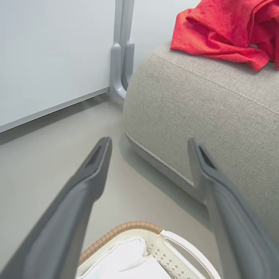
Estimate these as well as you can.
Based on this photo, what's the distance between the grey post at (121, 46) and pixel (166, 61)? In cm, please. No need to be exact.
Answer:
About 36 centimetres.
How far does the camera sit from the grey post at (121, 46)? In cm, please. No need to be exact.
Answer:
It's about 66 centimetres away.
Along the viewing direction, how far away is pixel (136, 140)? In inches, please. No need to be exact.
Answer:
I'd estimate 19 inches.
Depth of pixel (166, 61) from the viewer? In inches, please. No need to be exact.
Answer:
Maybe 15 inches.
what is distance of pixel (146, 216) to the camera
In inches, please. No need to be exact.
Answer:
It's 19 inches away.
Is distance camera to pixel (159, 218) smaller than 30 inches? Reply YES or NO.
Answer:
YES
